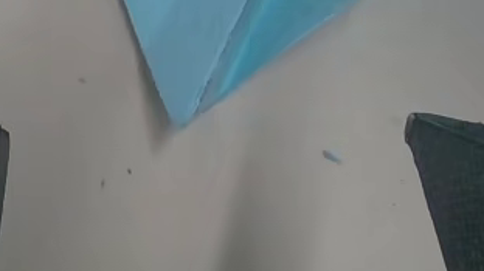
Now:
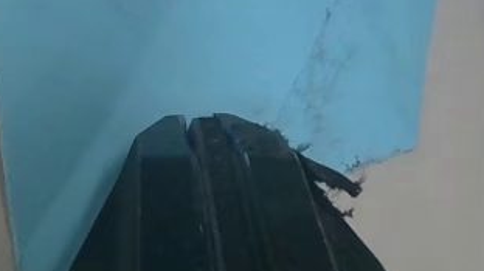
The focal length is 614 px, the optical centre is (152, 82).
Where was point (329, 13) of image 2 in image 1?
out of view
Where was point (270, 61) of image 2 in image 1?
[296, 10]
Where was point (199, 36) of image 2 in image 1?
out of view
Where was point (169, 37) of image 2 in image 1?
out of view
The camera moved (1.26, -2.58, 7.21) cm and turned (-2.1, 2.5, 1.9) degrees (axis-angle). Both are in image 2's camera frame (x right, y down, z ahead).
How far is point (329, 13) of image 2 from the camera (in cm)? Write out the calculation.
In image 1: out of view, so can't triangulate
Depth by eye ≈ 11.8 cm
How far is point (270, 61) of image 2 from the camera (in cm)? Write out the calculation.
In image 1: (296, 10)
Lens distortion: small
Without the rotation = (296, 10) rotated by (2.1, -2.5, -1.9) degrees = (266, -16)
Disparity in y = -16 - 61 = -77 px
Pixels from centre = -16 - 82 = -98 px
Depth = (focal length · move down - pixels from centre · move ahead) / disparity = (614 · (-2.58) - (-98) · 7.21) / (-77) = (-1584.12 - (-706.58)) / (-77) = -877.54 / (-77) = 11.4 cm
